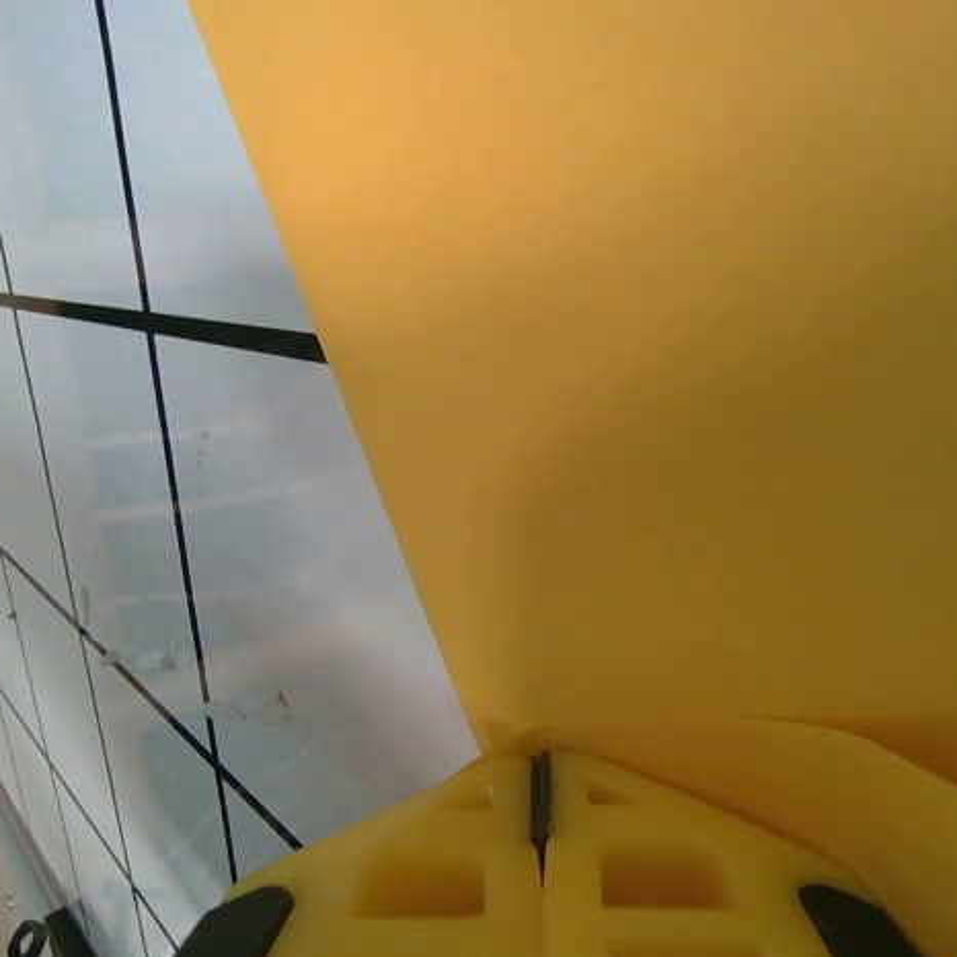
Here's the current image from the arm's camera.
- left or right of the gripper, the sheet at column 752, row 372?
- Confirmed: right.
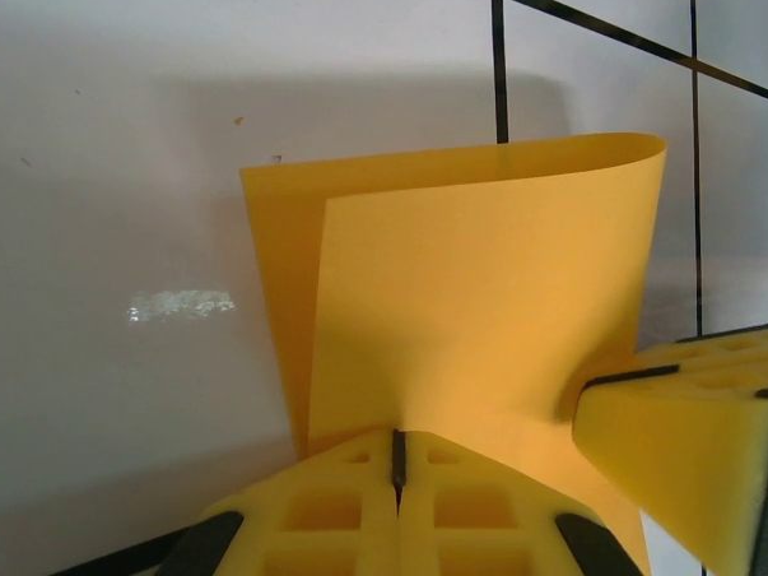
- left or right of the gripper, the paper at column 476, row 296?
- Confirmed: right.
